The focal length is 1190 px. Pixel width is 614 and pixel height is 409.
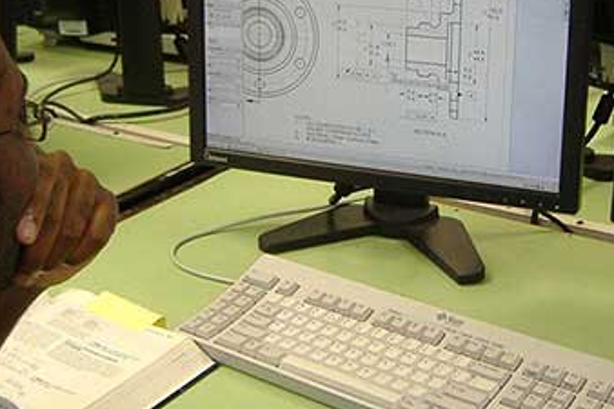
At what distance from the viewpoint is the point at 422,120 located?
1.55m

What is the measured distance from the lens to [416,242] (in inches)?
64.8

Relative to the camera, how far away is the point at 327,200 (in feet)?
5.96

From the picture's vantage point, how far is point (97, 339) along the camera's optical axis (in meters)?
1.38

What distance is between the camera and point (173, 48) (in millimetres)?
2541

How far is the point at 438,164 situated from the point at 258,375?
0.41m

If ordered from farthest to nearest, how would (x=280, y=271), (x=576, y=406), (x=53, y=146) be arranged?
(x=53, y=146) → (x=280, y=271) → (x=576, y=406)

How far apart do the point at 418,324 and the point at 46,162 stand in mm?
460

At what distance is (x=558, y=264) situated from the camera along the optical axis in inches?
63.2

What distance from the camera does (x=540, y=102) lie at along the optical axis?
1.48 m

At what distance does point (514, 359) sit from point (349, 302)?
0.22 m

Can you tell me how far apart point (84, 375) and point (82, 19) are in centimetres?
128

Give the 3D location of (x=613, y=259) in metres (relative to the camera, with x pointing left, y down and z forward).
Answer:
(-0.42, 0.07, 1.62)

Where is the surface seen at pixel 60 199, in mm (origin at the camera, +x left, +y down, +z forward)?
(254, -6, 1228)

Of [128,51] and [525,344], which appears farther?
[128,51]

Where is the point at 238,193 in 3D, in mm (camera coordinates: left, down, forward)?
(106, -17, 1857)

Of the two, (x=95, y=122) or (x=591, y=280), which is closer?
(x=591, y=280)

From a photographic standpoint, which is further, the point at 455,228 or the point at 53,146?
the point at 53,146

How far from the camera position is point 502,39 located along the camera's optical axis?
147 cm

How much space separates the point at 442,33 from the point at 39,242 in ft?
1.99

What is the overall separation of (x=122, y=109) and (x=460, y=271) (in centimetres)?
94

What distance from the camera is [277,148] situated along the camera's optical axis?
1.65m

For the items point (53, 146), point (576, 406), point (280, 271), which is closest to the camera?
point (576, 406)
